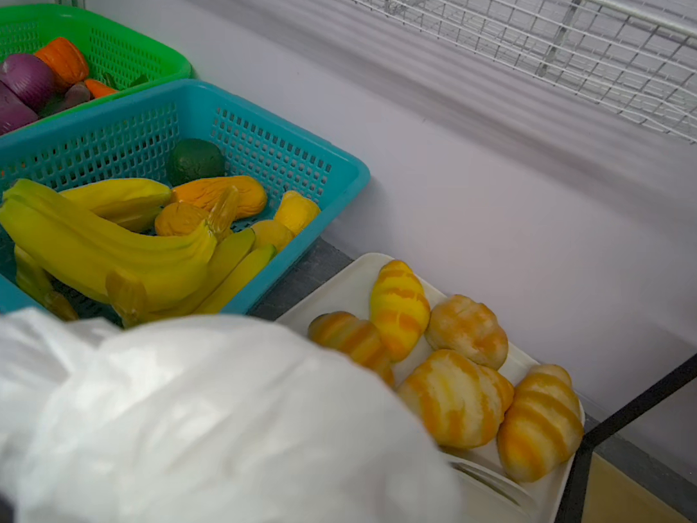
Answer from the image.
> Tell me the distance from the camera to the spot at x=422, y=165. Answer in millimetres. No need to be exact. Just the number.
493
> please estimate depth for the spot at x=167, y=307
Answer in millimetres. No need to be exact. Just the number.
336
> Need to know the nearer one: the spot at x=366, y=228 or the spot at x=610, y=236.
spot at x=610, y=236
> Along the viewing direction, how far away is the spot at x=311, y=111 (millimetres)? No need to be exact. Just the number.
525
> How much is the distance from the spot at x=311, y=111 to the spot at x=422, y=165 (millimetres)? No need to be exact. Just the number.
148
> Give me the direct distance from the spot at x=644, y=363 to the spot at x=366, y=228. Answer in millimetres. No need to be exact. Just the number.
313
